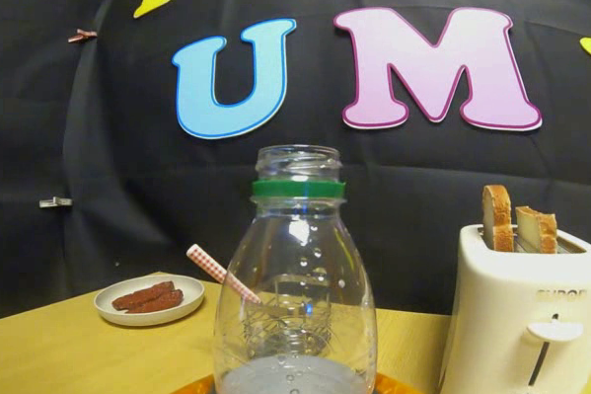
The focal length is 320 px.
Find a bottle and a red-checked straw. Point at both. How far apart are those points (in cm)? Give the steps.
Bottle: at (293, 345), depth ≈ 9.5 cm
Red-checked straw: at (250, 295), depth ≈ 9.8 cm
Gap in the image plane ≈ 2.2 cm
Depth gap = 9.8 - 9.5 = 0.3 cm
Distance = √(gap in the image plane² + depth gap²) = √(2.2² + 0.3²) = 2.2 cm
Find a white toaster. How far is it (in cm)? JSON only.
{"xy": [535, 298], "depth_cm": 15.2}
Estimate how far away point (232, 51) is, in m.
0.581
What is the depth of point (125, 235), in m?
0.850
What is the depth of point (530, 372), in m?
0.157
